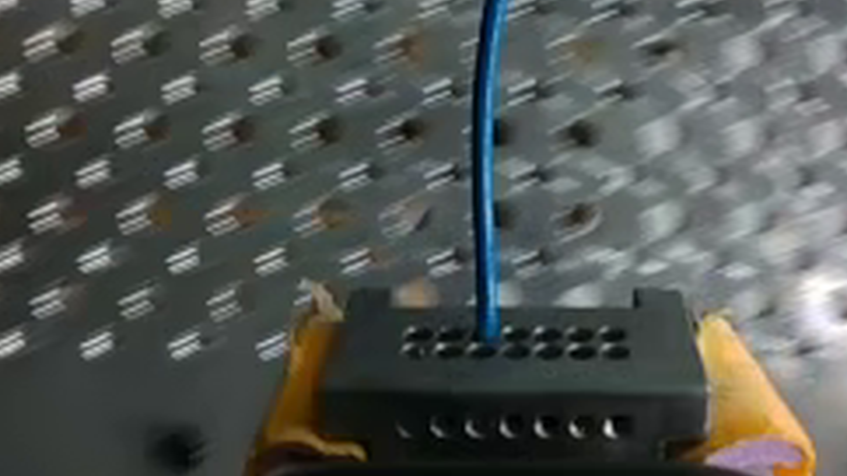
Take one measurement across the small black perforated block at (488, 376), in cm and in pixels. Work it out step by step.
Real span ≈ 4.2 cm
Endpoints: (323, 376), (705, 376)
Span in pixels = 705 − 323 = 382 px
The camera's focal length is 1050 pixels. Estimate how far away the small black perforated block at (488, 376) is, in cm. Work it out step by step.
Distance from the camera = focal length × real span ÷ span in pixels = 1050 × 4.2 ÷ 382 = 11.5 cm
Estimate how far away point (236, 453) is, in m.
0.24
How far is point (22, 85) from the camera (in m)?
0.24
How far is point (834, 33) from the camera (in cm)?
24.5
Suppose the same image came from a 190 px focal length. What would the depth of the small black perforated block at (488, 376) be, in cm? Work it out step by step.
Distance from the camera = focal length × real span ÷ span in pixels = 190 × 4.2 ÷ 382 = 2.1 cm
